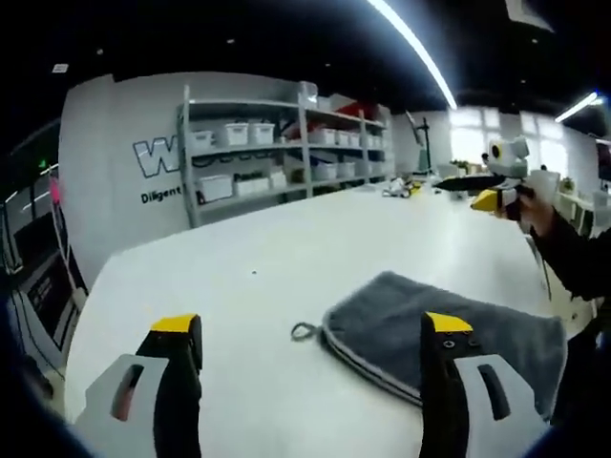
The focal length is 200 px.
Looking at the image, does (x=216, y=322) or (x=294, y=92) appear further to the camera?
(x=294, y=92)

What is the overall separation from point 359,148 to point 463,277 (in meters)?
3.532

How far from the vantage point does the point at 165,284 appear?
1.226 ft

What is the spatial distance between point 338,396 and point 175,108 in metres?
3.058

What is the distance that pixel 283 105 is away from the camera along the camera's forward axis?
2240mm

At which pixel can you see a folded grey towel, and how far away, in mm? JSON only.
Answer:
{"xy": [382, 324], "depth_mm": 217}

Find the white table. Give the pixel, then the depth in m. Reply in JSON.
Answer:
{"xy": [285, 267], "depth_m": 0.435}

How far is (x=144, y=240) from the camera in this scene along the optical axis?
1.941 metres

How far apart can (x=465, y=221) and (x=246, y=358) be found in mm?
787

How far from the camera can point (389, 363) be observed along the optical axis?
0.165 meters

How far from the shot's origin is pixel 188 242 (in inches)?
25.69

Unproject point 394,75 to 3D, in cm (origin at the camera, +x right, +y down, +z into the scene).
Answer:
(172.4, -308.8, 297.0)

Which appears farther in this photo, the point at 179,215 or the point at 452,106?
the point at 452,106

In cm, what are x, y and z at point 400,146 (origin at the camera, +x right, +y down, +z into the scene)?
(259.2, -233.4, 503.9)

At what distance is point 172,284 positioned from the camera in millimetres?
375

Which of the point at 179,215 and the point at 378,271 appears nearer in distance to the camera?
the point at 378,271

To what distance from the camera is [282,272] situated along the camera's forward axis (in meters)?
0.416

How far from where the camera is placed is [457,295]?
0.785 ft

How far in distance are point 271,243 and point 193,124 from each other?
248.3cm
